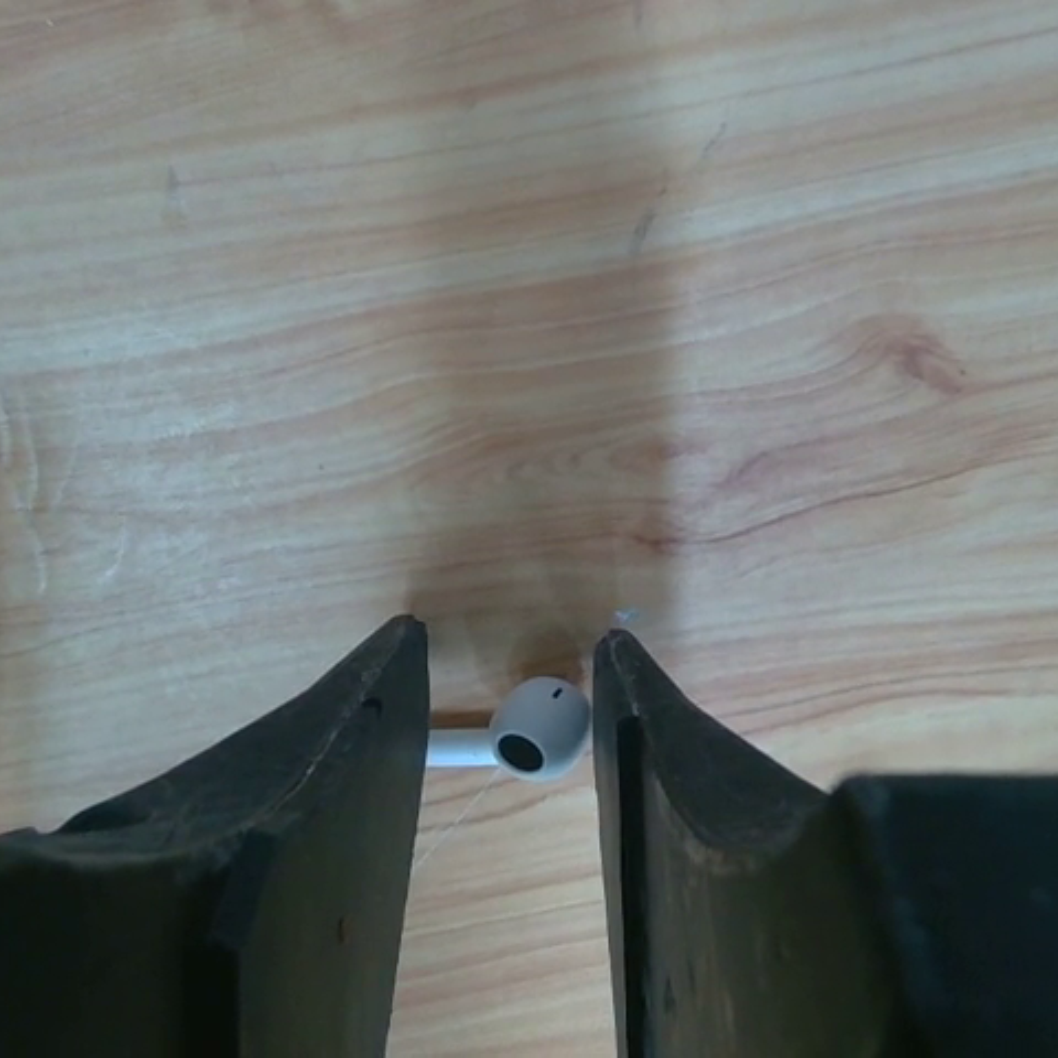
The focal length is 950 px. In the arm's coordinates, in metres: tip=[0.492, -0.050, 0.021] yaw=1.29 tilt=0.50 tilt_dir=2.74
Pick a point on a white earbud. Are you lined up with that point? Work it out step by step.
White earbud: pixel (538, 728)
Where the gripper would land: (507, 629)
Gap right in the picture ≈ 0.005 m
Gap up in the picture ≈ -0.012 m
Picture right, in the arm's axes = (cos(yaw), sin(yaw)) = (cos(1.29), sin(1.29)) = (0.277, 0.961)
Picture up, in the arm's axes = (-sin(yaw), cos(yaw)) = (-0.961, 0.277)
Move = gap right × picture right + gap up × picture up = 0.005 × (0.277, 0.961) + (-0.012) × (-0.961, 0.277) = (0.013, 0.001) m
Goal = tip + move = (0.492, -0.050) + (0.013, 0.001) = (0.505, -0.049) m
Length of the move = √(0.013² + 0.001²) = 0.013 m
Lined up (within 0.02 m)? 0.013 < 0.02, so yes
